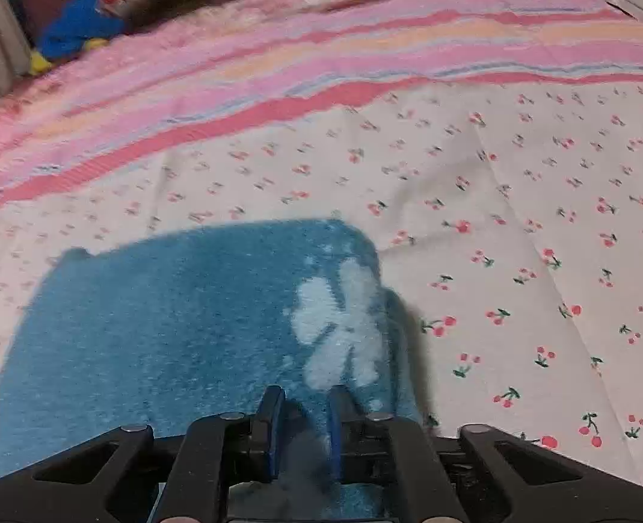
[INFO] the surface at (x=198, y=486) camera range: 6.4 centimetres
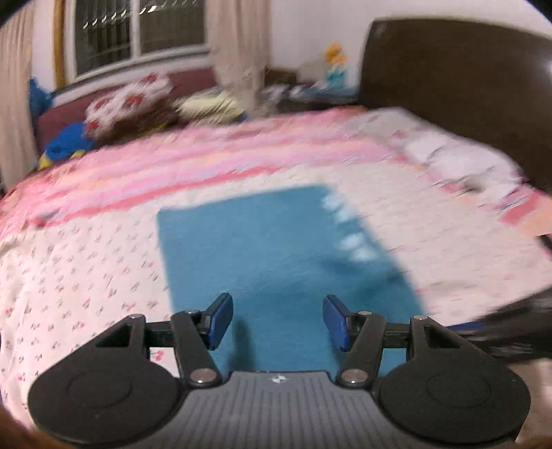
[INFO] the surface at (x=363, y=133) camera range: 83.2 centimetres
